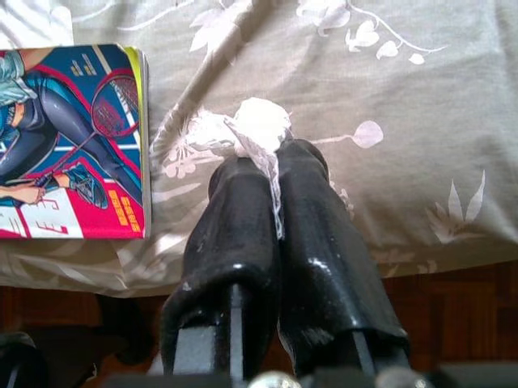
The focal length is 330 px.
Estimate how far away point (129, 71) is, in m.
0.256
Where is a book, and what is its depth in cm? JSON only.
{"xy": [74, 169], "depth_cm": 26.5}
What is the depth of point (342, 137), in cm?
24.6
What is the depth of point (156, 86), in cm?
26.2
